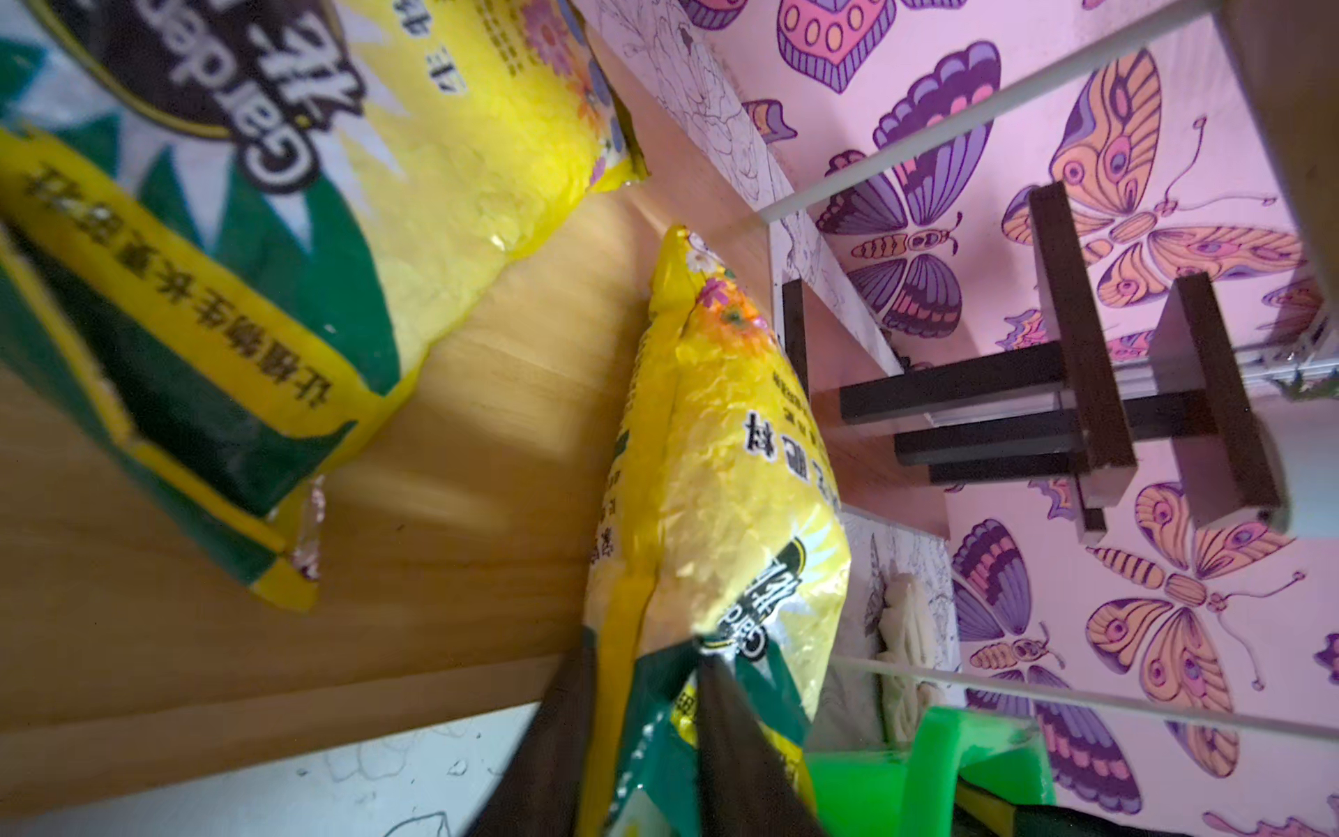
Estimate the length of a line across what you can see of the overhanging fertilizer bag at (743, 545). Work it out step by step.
Physical size ≈ 6.4 cm
Opposite edges: (600, 527), (849, 559)
Apparent size = √((849 - 600)² + (559 - 527)²) = 251 px
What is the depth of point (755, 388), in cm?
11.6
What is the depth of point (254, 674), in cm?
7.1
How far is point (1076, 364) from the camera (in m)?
0.23
